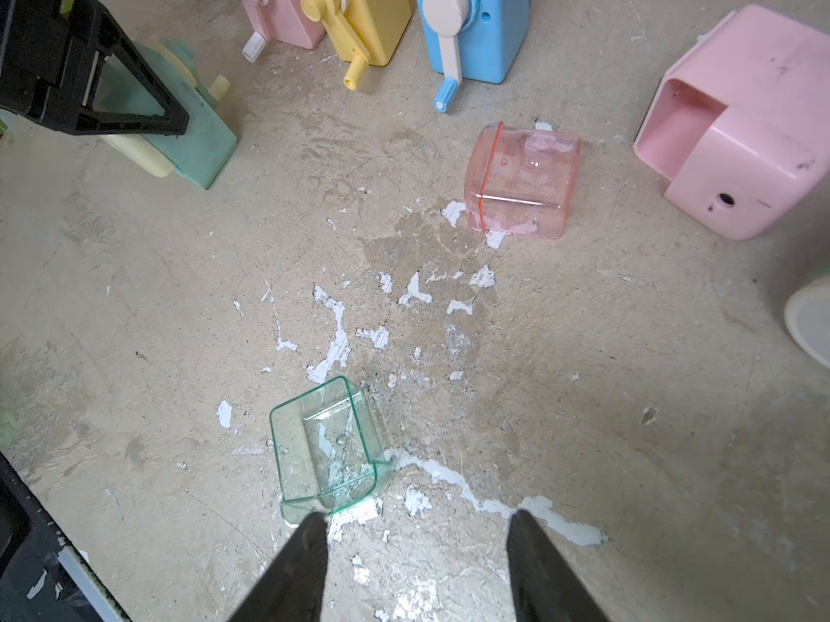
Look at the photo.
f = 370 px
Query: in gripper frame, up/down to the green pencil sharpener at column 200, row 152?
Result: 7.2 centimeters up
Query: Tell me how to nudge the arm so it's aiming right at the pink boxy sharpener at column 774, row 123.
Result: 15.0 centimeters right; 9.0 centimeters up
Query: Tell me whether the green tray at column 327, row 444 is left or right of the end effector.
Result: Left
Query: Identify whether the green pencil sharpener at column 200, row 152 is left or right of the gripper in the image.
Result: Left
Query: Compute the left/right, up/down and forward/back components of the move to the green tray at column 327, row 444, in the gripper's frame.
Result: 5.5 centimeters left; 7.4 centimeters down; 10.8 centimeters forward
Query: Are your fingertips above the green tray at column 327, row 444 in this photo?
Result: No
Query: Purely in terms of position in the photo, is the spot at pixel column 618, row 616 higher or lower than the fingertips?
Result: Lower
